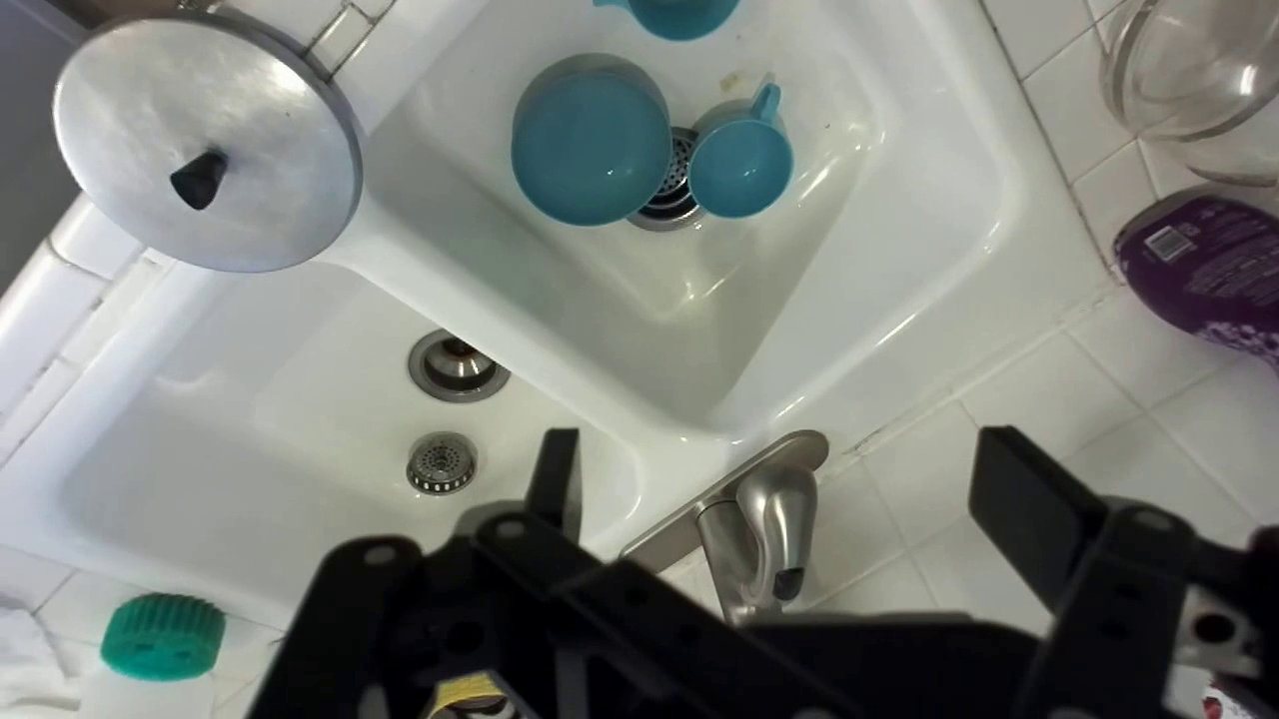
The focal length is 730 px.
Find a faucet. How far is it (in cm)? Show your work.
Pixel: (756, 517)
Opposite edges: (747, 474), (786, 602)
Size in pixels = √((786 − 747)² + (602 − 474)²) = 134 px
Actual size ≈ 9.0 cm
Depth = focal length × actual size ÷ size in pixels = 730 × 9.0 ÷ 134 = 49.0 cm
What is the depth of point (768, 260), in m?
0.79
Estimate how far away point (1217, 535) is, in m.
0.53
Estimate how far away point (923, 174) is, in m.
0.67
